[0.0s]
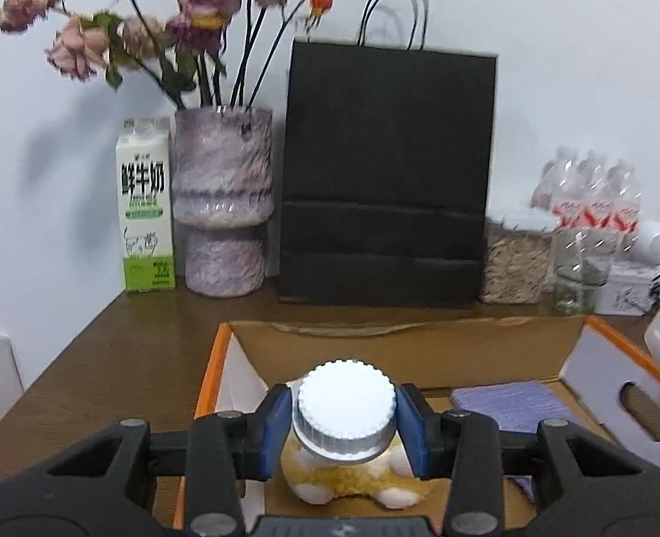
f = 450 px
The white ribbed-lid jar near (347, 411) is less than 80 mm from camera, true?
nope

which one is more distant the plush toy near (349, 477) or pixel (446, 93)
pixel (446, 93)

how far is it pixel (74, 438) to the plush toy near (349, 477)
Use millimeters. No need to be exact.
about 220 mm

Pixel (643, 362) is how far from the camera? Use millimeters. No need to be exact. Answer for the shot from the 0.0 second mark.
about 285 mm

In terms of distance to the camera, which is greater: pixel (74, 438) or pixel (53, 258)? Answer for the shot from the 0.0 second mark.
pixel (53, 258)

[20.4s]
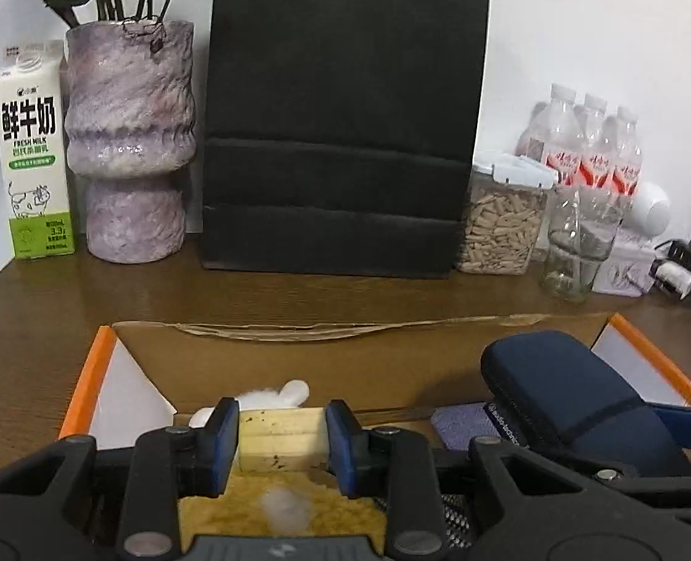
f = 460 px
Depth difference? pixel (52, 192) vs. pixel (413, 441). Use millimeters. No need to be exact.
about 297 mm

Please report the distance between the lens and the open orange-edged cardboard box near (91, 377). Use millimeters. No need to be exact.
about 173 mm

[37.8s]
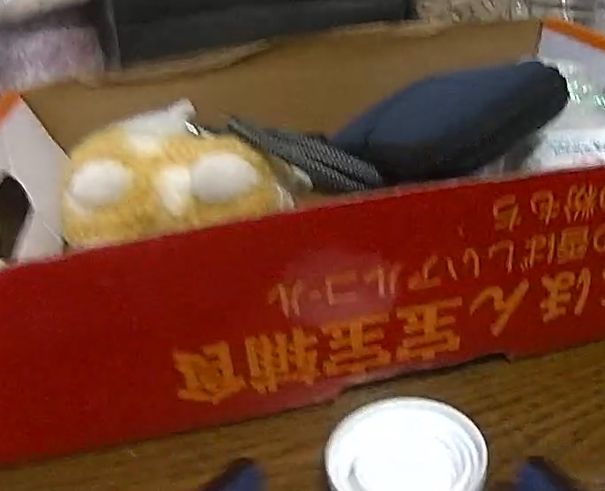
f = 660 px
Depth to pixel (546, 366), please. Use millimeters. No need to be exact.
about 206 mm

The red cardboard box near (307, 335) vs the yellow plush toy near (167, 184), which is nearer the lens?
the red cardboard box

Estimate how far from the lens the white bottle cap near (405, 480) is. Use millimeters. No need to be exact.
about 157 mm

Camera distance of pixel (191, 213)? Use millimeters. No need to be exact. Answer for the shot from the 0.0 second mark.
about 524 mm

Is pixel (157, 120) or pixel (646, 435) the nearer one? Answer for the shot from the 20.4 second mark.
pixel (646, 435)

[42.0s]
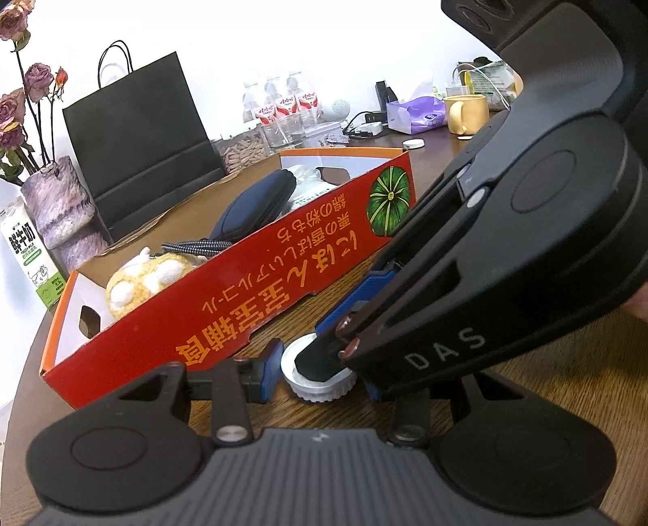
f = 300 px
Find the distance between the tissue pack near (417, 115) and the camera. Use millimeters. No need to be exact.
about 601 mm

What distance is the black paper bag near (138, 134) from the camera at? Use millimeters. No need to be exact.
about 444 mm

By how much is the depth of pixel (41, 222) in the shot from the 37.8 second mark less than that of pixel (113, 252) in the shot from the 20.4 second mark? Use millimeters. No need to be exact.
122 mm

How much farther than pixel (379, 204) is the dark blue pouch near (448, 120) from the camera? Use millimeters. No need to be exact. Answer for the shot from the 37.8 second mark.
about 65 mm

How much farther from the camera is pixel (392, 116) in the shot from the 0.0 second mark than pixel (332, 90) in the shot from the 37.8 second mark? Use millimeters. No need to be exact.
122 mm

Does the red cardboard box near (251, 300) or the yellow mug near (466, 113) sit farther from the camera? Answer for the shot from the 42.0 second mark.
the yellow mug

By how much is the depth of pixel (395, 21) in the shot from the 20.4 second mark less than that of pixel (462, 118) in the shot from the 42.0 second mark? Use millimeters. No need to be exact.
128 mm

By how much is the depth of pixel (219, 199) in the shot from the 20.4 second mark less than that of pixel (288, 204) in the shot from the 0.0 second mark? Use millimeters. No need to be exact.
121 mm

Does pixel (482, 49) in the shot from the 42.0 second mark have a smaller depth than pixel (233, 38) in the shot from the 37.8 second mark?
nope

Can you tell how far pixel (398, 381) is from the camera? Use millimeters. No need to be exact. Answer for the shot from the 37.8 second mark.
about 208 mm

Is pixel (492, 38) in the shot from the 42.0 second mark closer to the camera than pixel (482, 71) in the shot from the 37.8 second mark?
yep

